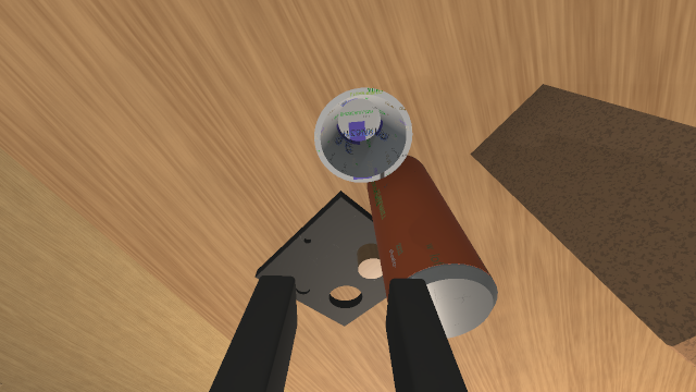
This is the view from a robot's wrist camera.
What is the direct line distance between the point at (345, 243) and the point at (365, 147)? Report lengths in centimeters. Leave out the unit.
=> 10.0
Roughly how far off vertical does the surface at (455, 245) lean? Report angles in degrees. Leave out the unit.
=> 0
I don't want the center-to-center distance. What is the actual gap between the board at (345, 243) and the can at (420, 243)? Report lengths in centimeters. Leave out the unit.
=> 1.4
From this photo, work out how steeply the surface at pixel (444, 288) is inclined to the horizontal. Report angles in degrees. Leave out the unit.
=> 0
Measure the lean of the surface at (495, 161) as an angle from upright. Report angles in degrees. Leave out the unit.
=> 0
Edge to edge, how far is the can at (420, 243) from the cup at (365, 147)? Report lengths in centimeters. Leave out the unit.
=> 0.6
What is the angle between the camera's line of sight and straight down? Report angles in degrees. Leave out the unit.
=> 31
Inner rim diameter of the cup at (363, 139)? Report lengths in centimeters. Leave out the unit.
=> 5.5
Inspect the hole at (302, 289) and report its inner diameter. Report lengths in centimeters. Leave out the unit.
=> 1.5
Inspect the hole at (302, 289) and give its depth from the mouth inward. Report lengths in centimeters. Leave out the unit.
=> 0.3
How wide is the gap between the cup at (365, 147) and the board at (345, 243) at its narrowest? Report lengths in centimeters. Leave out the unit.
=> 4.2
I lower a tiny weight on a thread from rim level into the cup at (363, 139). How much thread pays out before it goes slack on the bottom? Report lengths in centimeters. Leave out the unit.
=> 4.2
